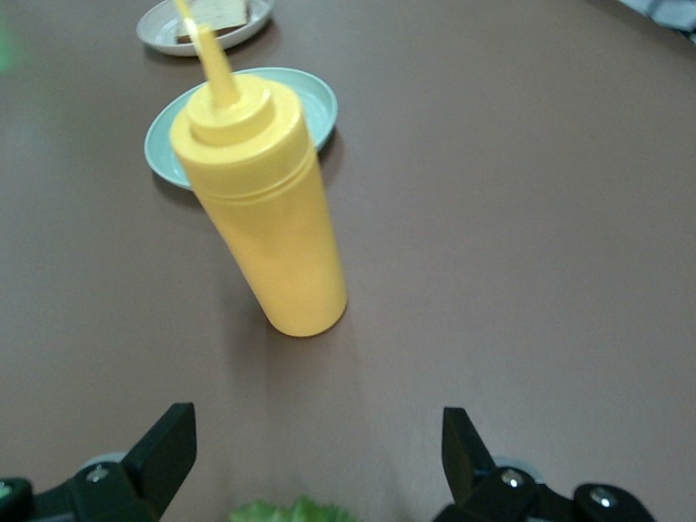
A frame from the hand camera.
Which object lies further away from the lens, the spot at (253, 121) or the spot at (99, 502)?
Looks like the spot at (253, 121).

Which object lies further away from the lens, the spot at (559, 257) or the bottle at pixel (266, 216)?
Looks like the spot at (559, 257).

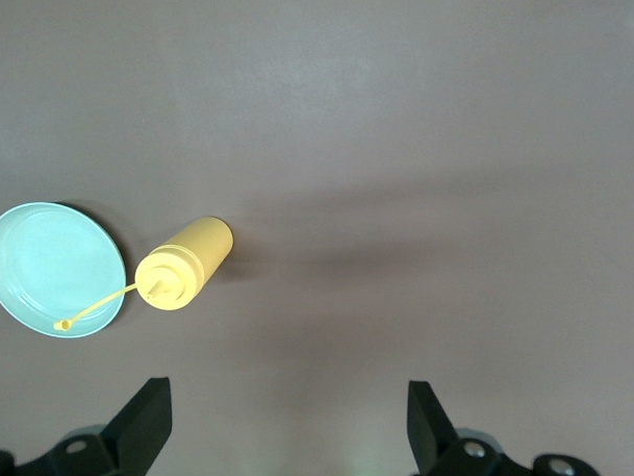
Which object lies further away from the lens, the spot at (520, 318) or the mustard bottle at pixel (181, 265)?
Looks like the spot at (520, 318).

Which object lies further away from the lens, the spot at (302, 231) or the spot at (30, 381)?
Looks like the spot at (30, 381).

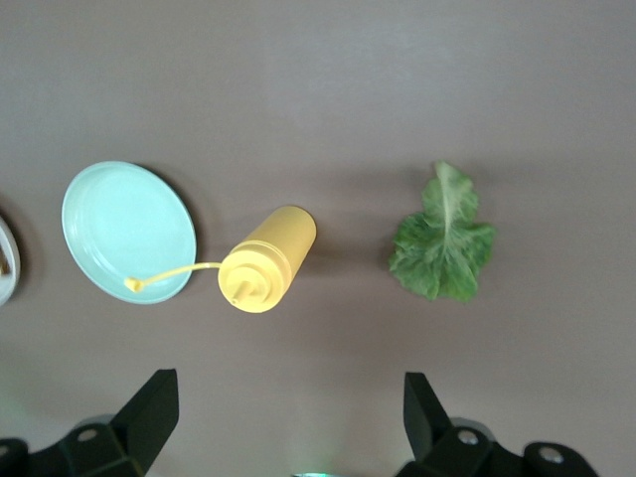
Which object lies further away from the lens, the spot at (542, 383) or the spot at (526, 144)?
Looks like the spot at (542, 383).

